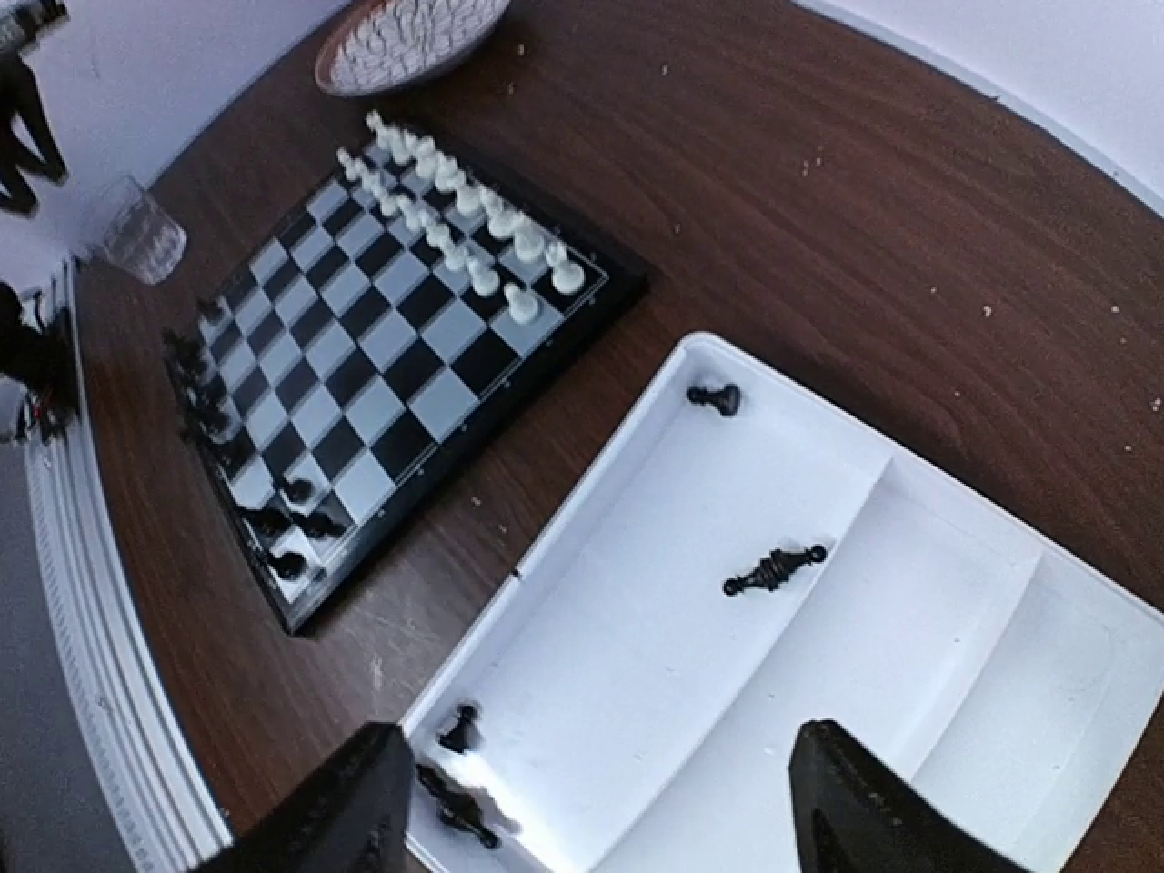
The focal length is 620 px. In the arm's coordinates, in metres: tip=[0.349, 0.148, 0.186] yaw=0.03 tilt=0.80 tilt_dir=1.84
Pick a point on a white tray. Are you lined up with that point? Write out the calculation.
White tray: at (644, 699)
Spot straight below the gripper: (699, 690)
Offset right in the image ≈ -0.025 m
Offset up in the image ≈ -0.003 m
Image right, in the arm's axes = (cos(yaw), sin(yaw)) = (cos(0.03), sin(0.03)) = (1.000, 0.030)
Image up, in the arm's axes = (-sin(yaw), cos(yaw)) = (-0.030, 1.000)
Move = offset right × image right + offset up × image up = -0.025 × (1.000, 0.030) + (-0.003) × (-0.030, 1.000) = (-0.025, -0.004) m
Goal = tip + move = (0.349, 0.148) + (-0.025, -0.004) = (0.324, 0.144) m
Distance to move = √((-0.025)² + (-0.004)²) = 0.025 m
Lined up (within 0.02 m)? 0.025 ≥ 0.02, so no
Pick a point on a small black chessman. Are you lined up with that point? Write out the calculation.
Small black chessman: at (777, 568)
Spot straight below the gripper: (699, 690)
Offset right in the image ≈ 0.038 m
Offset up in the image ≈ 0.052 m
Image right, in the arm's axes = (cos(yaw), sin(yaw)) = (cos(0.03), sin(0.03)) = (1.000, 0.030)
Image up, in the arm's axes = (-sin(yaw), cos(yaw)) = (-0.030, 1.000)
Move = offset right × image right + offset up × image up = 0.038 × (1.000, 0.030) + 0.052 × (-0.030, 1.000) = (0.036, 0.053) m
Goal = tip + move = (0.349, 0.148) + (0.036, 0.053) = (0.385, 0.201) m
Distance to move = √(0.036² + 0.053²) = 0.064 m
Lined up (within 0.02 m)? 0.064 ≥ 0.02, so no
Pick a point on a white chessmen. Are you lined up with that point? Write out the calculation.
White chessmen: at (522, 301)
Spot straight below the gripper: (699, 690)
Offset right in the image ≈ -0.078 m
Offset up in the image ≈ 0.197 m
Image right, in the arm's axes = (cos(yaw), sin(yaw)) = (cos(0.03), sin(0.03)) = (1.000, 0.030)
Image up, in the arm's axes = (-sin(yaw), cos(yaw)) = (-0.030, 1.000)
Move = offset right × image right + offset up × image up = -0.078 × (1.000, 0.030) + 0.197 × (-0.030, 1.000) = (-0.084, 0.195) m
Goal = tip + move = (0.349, 0.148) + (-0.084, 0.195) = (0.265, 0.343) m
Distance to move = √((-0.084)² + 0.195²) = 0.212 m
Lined up (within 0.02 m)? 0.212 ≥ 0.02, so no
